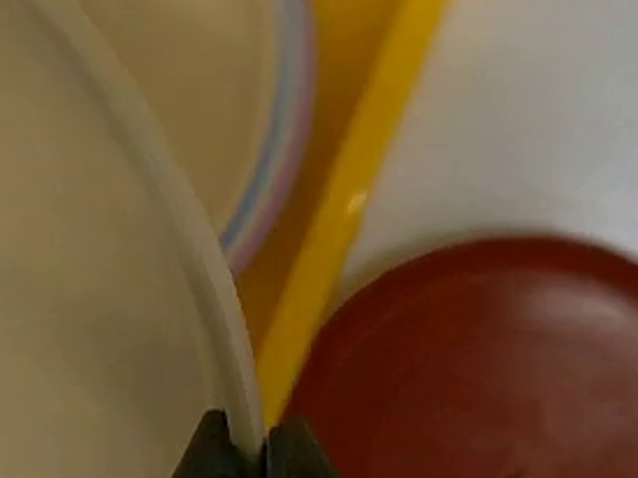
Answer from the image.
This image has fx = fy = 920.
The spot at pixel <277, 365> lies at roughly 28 cm from the camera.
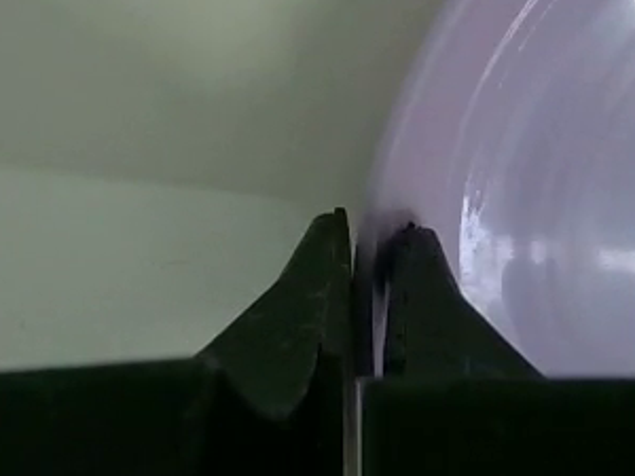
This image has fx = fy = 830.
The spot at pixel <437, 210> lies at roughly 15 cm from the camera.
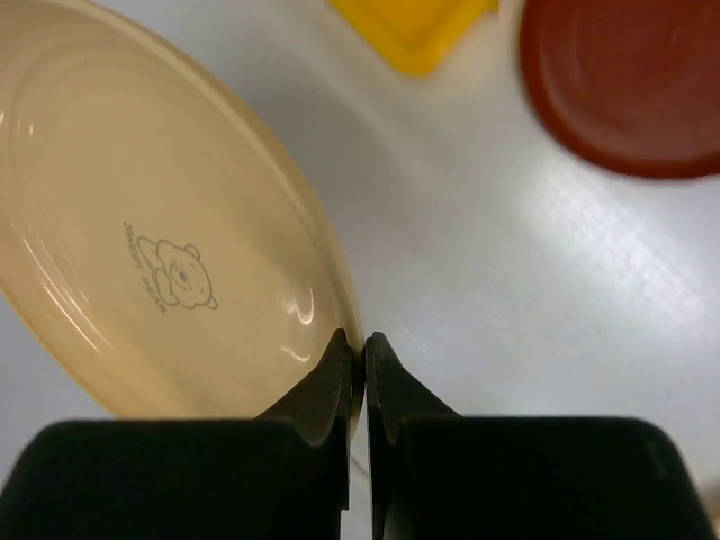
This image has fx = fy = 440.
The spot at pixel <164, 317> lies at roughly 19 cm from the camera.
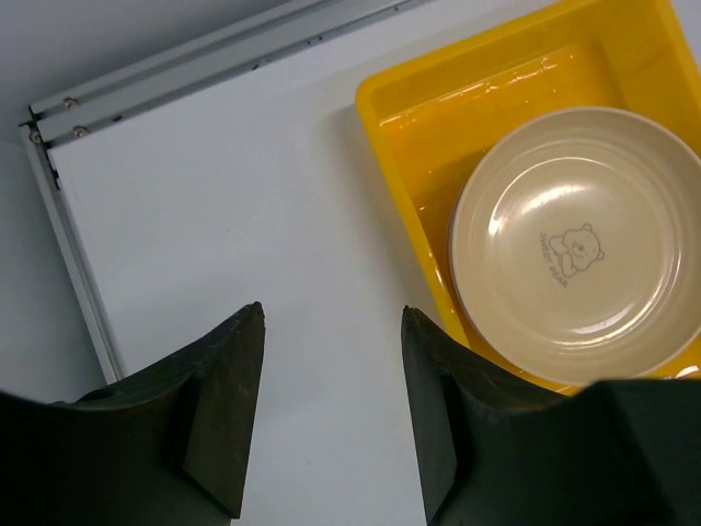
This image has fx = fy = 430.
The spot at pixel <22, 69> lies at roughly 37 cm from the camera.
